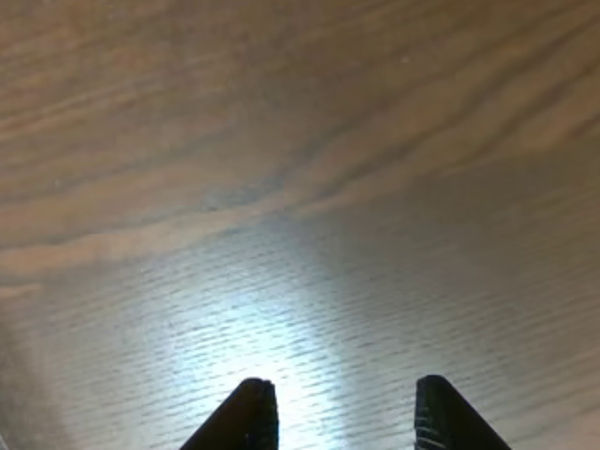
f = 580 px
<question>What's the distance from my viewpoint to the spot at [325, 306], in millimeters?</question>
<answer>313 mm.</answer>
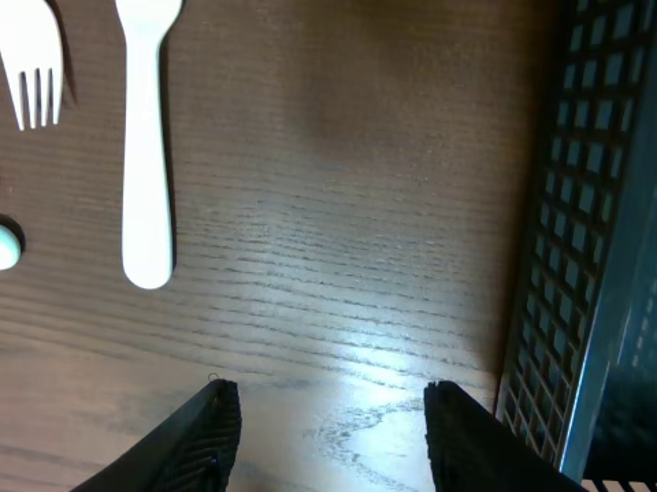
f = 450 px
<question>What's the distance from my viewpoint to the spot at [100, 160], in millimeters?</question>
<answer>191 mm.</answer>
